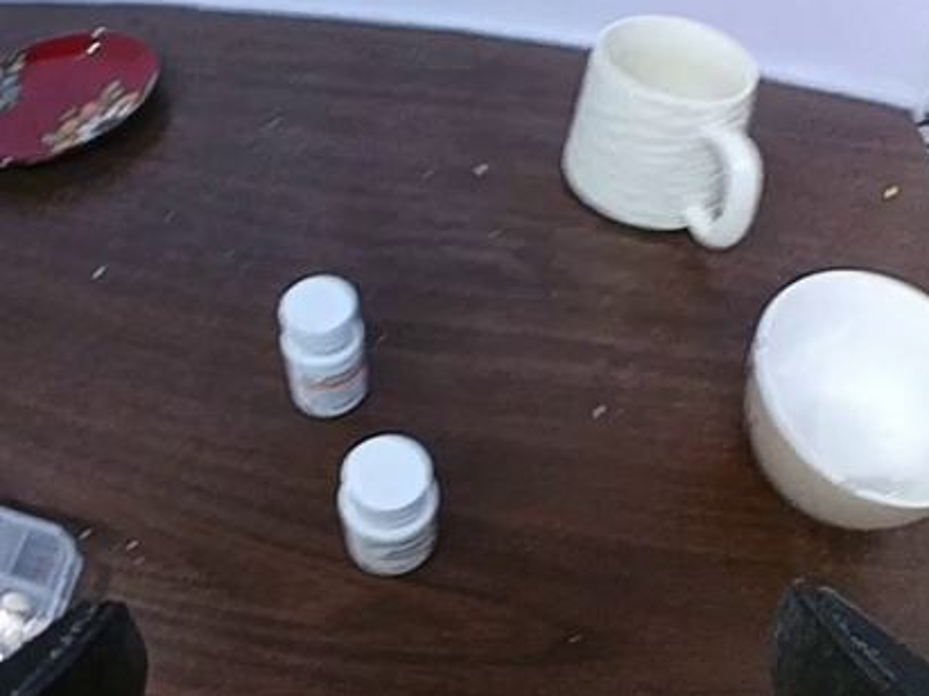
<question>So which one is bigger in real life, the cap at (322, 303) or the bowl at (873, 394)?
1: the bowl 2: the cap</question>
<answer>1</answer>
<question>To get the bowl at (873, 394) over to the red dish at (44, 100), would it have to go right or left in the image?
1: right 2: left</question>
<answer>2</answer>
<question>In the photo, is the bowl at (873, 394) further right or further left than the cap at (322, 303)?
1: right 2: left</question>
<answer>1</answer>
